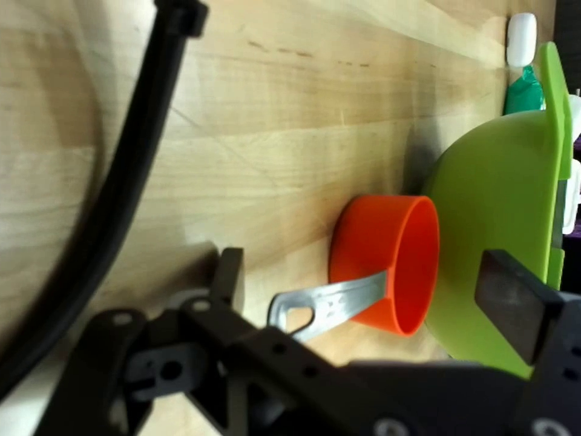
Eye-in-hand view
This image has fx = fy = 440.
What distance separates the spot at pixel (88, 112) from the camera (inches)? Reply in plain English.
The camera sees the spot at pixel (88, 112) at a depth of 4 inches.
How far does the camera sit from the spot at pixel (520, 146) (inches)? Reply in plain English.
The range from the camera to the spot at pixel (520, 146) is 10 inches.
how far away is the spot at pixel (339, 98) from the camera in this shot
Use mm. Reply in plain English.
The range from the camera to the spot at pixel (339, 98) is 216 millimetres.
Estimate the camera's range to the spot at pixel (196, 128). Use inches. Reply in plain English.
From where the picture was taken, the spot at pixel (196, 128) is about 6 inches away.
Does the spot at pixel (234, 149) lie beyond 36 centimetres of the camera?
no
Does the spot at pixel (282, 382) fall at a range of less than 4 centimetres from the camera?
no
